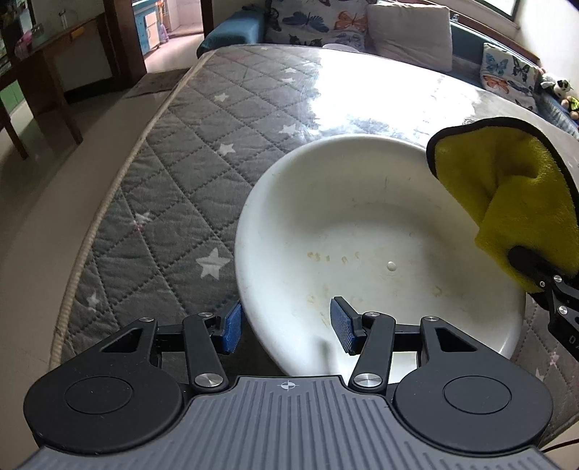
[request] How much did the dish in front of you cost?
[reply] Can't tell from the photo.
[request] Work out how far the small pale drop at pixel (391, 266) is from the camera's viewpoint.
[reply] approx. 200 millimetres
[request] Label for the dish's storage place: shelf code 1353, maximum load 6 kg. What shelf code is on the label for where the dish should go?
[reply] Shelf code 1353.
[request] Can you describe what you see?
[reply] A white dish sits on a grey quilted cover with a star pattern, with black gripper parts with blue tips in front, a yellow cloth-like item with a dark edge at the right, and a blue sofa with cushions behind.
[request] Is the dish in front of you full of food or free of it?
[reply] It is free of food, with just a few small drops in it.
